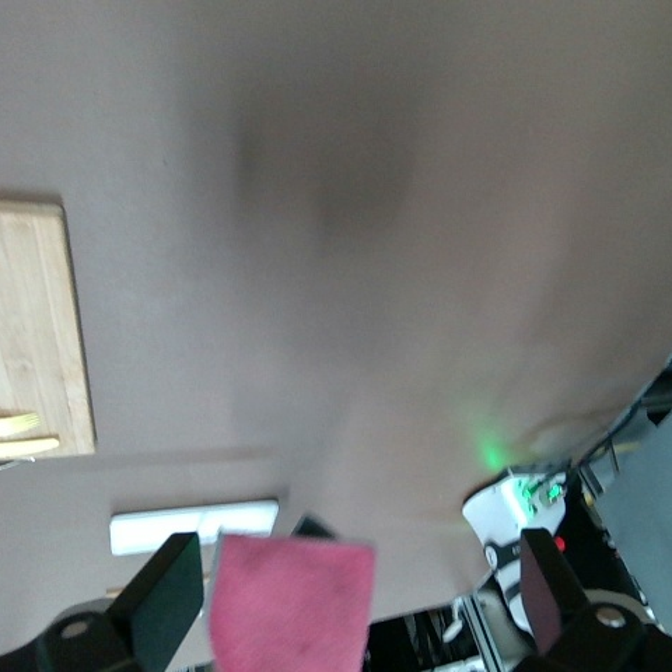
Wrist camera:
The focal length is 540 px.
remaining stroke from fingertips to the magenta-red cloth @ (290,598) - 9.2 cm
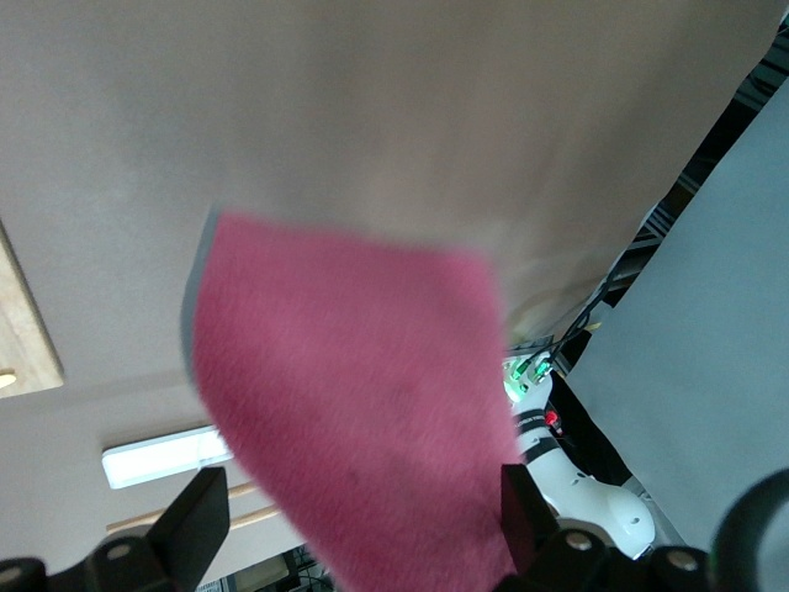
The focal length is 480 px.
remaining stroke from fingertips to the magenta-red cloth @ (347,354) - 1.8 cm
